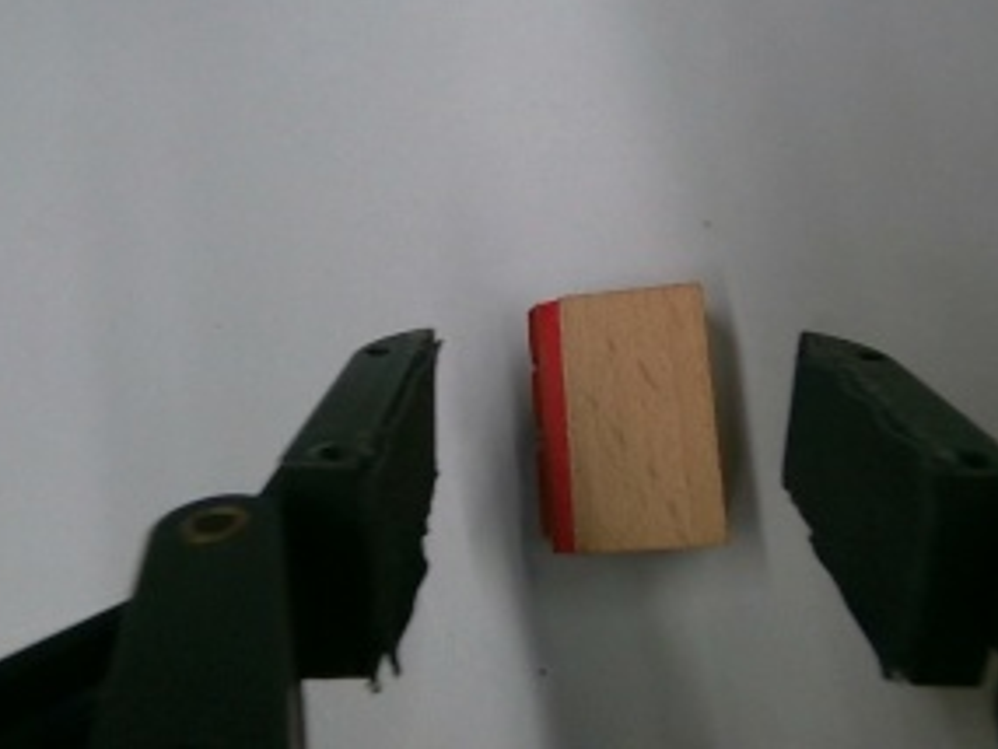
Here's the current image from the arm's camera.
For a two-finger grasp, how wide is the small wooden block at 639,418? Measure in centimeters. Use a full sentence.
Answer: The width of the small wooden block at 639,418 is 2.4 cm.
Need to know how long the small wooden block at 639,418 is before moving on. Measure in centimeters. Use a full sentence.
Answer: The maximum extent of the small wooden block at 639,418 is roughly 3.5 cm.
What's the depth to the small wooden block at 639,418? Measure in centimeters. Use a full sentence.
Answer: From where the picture was taken, the small wooden block at 639,418 is about 10.4 cm away.
